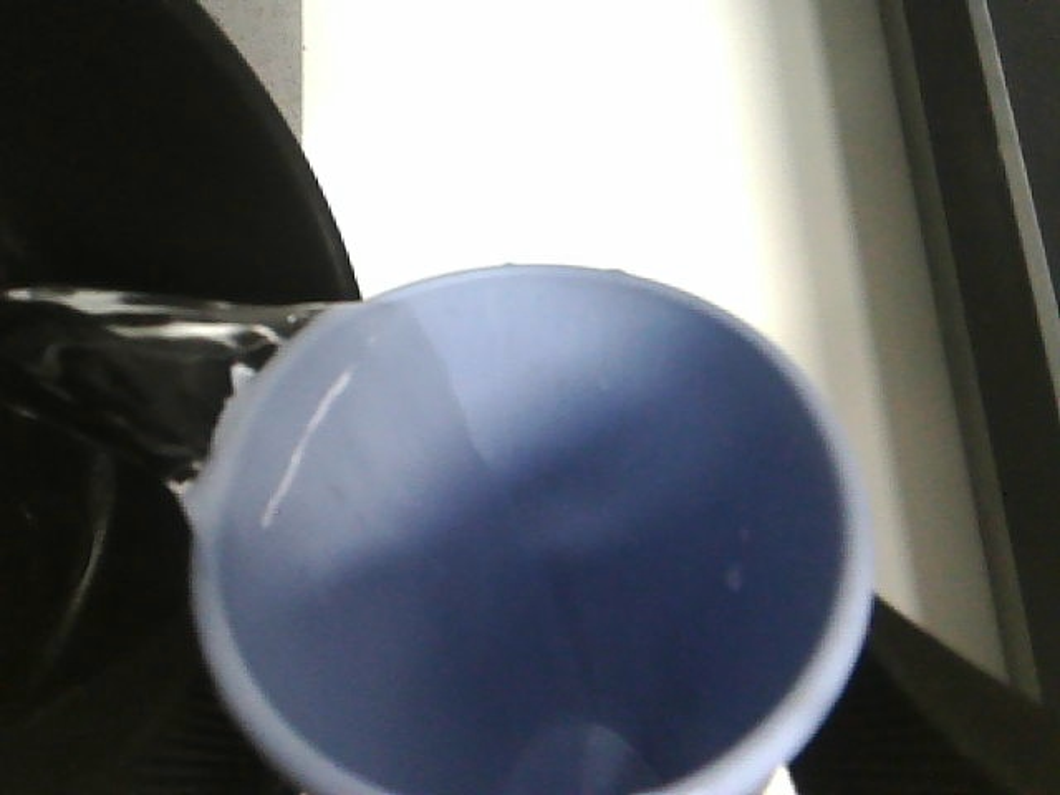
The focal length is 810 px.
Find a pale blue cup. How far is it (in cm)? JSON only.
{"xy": [530, 547], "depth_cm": 15.3}
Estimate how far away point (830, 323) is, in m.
0.361
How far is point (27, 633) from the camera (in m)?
0.207
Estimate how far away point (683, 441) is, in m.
0.132
